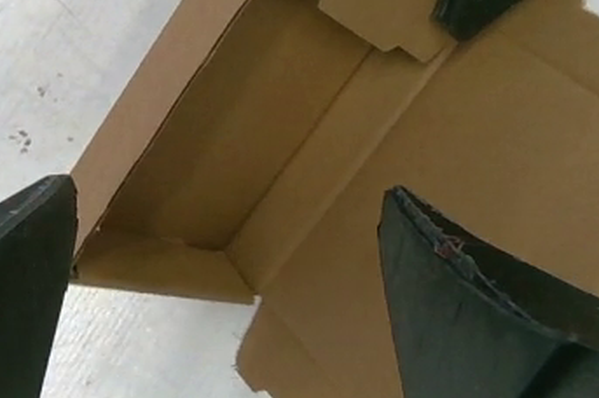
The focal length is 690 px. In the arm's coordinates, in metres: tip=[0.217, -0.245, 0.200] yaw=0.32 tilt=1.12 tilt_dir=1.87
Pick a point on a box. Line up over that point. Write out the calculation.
Box: at (299, 86)
Spot straight below the gripper: (224, 230)
Gap right in the picture: about 0.023 m
Gap up in the picture: about 0.045 m
Picture right, in the arm's axes = (cos(yaw), sin(yaw)) = (cos(0.32), sin(0.32)) = (0.949, 0.315)
Picture up, in the arm's axes = (-sin(yaw), cos(yaw)) = (-0.315, 0.949)
Move = gap right * picture right + gap up * picture up = 0.023 * (0.949, 0.315) + 0.045 * (-0.315, 0.949) = (0.008, 0.050) m
Goal = tip + move = (0.217, -0.245) + (0.008, 0.050) = (0.225, -0.195) m
Length of the move = sqrt(0.008^2 + 0.050^2) = 0.051 m
Lined up before moving (within 0.02 m)? 0.051 >= 0.02, so no
